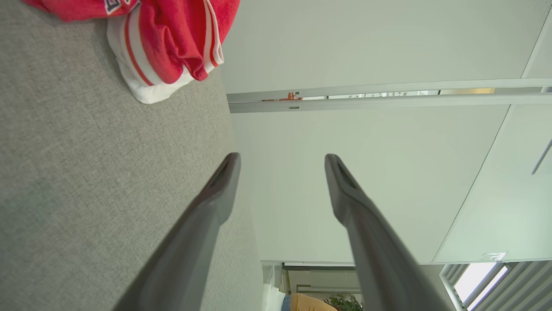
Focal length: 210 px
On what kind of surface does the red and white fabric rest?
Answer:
On a grey textured surface
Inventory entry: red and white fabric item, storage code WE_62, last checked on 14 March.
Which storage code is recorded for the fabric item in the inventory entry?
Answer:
The recorded storage code is WE_62.
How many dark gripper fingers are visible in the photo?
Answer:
Two
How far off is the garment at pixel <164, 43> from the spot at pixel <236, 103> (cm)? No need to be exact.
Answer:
Close to 63 cm.
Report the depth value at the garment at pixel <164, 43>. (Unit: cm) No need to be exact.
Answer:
About 14 cm.
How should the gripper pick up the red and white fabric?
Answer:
It should pinch a loose fold gently and lift slowly so that the fabric does not snag or slip.
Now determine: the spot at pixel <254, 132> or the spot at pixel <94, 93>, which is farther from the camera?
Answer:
Probably the spot at pixel <254, 132>.
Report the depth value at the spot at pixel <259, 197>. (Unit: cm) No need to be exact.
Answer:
It's 98 cm away.
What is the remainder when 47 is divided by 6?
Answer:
The remainder is 5.
